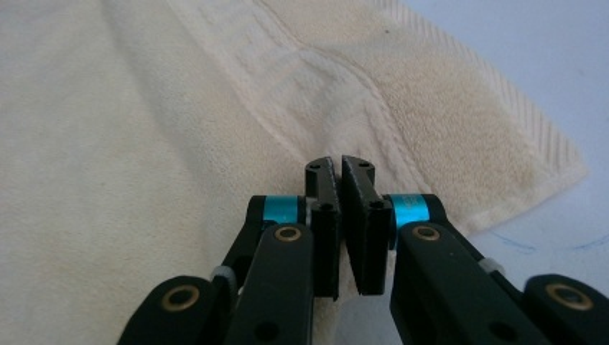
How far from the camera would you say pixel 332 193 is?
8.4cm

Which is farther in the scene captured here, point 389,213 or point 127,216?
point 127,216

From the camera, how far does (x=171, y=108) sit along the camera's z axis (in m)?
0.14

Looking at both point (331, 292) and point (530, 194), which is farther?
point (530, 194)

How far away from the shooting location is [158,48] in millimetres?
163

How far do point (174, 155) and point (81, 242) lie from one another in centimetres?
4.8

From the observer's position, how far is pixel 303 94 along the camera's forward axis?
0.13 metres

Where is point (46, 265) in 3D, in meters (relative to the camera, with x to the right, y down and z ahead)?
(-0.099, 0.036, 0.119)

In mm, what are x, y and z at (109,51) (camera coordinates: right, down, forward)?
(-105, -65, 168)

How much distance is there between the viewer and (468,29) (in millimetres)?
144

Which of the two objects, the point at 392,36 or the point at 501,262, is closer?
the point at 501,262

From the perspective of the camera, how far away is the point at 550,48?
0.439ft

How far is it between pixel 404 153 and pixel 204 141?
0.08 m

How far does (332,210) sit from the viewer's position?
0.08 metres

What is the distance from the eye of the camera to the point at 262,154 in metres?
0.13

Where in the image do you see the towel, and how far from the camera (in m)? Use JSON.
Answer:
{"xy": [108, 144], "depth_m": 0.140}

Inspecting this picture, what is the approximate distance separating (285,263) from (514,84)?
12.5 centimetres

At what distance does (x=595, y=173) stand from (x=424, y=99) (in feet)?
0.21
